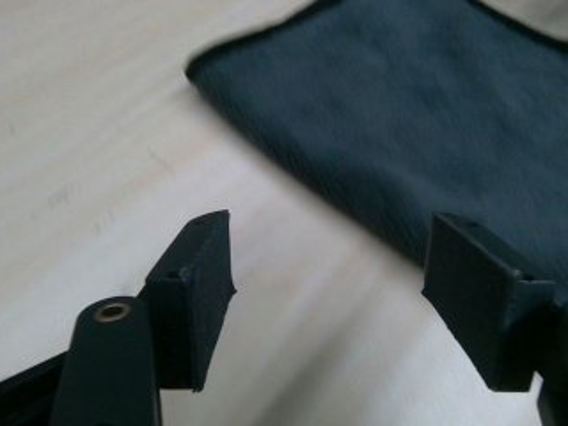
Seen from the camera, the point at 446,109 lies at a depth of 20 cm.
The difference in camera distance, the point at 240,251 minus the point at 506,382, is 9 cm.
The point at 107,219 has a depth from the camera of 17 cm.
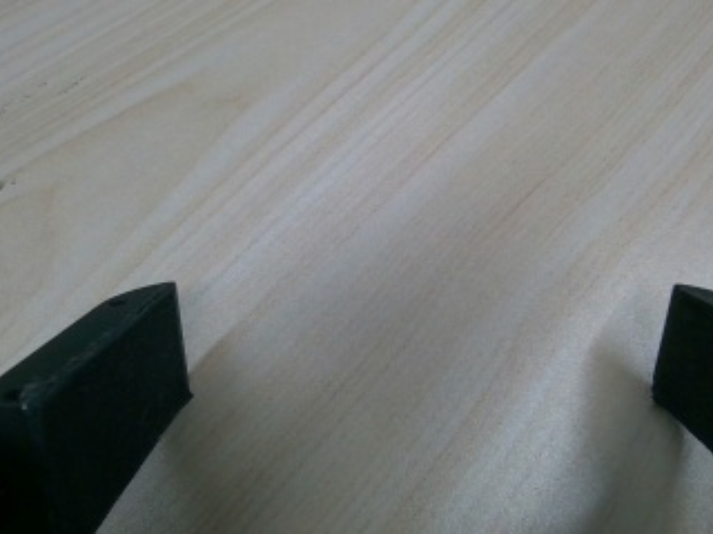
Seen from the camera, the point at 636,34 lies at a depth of 14 cm.
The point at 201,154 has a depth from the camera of 13 cm.
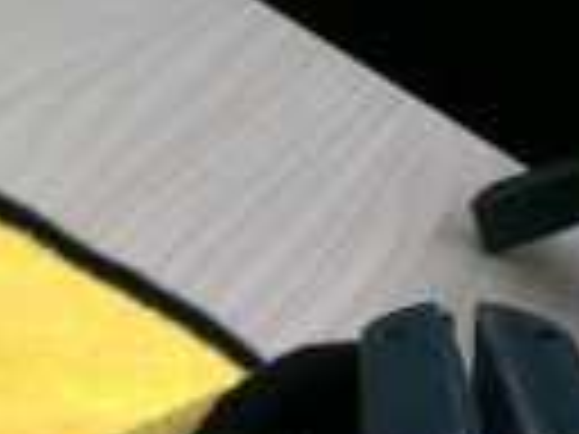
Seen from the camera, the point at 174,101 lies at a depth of 34 cm.
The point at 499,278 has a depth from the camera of 33 cm.
